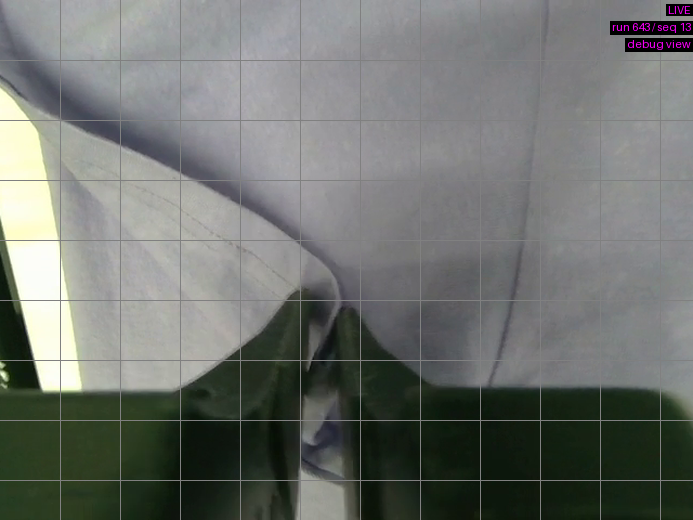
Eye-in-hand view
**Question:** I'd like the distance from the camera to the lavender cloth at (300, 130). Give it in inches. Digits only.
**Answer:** 5.9

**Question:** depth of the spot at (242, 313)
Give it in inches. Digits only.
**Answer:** 6.4

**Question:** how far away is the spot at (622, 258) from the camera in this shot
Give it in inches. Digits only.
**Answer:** 5.7

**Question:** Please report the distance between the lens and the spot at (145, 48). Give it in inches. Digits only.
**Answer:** 5.8

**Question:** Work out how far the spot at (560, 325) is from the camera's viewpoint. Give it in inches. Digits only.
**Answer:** 6.0

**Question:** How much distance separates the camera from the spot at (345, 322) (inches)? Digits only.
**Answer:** 4.9

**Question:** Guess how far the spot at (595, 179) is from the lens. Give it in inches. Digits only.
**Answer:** 5.6

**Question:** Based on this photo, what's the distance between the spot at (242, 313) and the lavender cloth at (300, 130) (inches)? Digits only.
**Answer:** 2.6

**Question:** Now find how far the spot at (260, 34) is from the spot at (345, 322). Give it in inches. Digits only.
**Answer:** 3.7

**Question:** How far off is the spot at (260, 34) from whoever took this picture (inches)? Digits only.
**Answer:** 5.7

